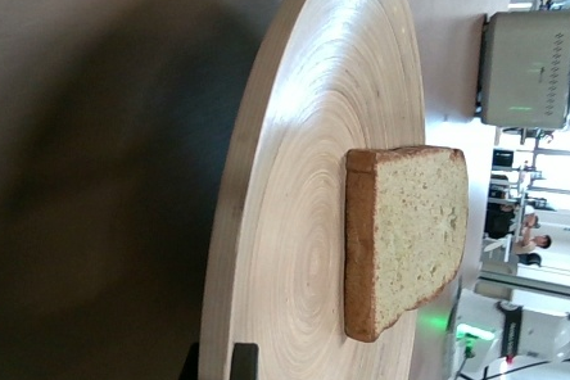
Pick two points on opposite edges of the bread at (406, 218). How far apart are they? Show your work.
True size: about 10.1 cm
Endpoints: (406, 146), (406, 311)
Size in pixels = 311 - 146 = 165 px
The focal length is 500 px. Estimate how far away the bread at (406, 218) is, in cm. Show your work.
Distance from the camera = focal length * true size / size in pixels = 500 * 10.1 / 165 = 30.6 cm
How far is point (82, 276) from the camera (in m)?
0.166
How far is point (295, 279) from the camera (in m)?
0.231
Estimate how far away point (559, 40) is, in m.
0.983
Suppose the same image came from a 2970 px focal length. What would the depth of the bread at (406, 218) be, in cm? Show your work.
Distance from the camera = focal length * true size / size in pixels = 2970 * 10.1 / 165 = 181.8 cm
